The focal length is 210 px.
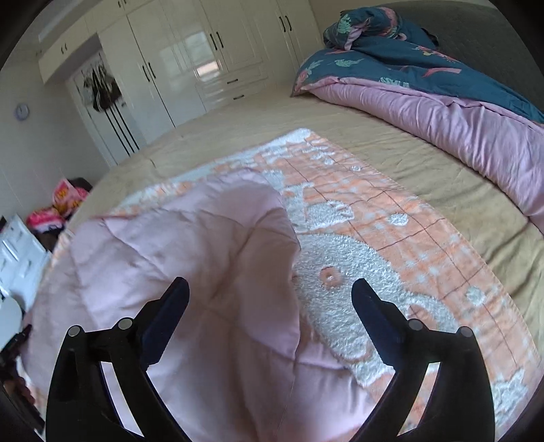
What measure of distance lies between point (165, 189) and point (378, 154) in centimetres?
46.6

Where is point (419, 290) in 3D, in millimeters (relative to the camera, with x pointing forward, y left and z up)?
(151, -139, -63)

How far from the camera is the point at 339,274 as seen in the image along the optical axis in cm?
19.7

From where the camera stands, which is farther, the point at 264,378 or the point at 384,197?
the point at 384,197

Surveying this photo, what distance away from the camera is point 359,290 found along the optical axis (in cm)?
9.6

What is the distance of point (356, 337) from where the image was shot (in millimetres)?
145

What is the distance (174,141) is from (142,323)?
1051 millimetres

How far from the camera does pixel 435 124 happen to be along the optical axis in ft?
0.919

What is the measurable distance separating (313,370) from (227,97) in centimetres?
247.0

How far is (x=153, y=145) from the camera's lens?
3.561 feet

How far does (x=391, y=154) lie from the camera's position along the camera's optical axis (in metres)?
0.331

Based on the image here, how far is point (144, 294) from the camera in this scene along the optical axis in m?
0.126

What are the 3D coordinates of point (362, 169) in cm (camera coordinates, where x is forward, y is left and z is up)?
(31.1, -15.0, 8.8)

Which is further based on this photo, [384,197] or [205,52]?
[205,52]

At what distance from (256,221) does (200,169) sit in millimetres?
383

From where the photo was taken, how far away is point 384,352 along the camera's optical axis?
0.207 feet

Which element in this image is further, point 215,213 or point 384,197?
point 384,197

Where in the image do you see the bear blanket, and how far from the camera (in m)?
[390,245], 0.199 m
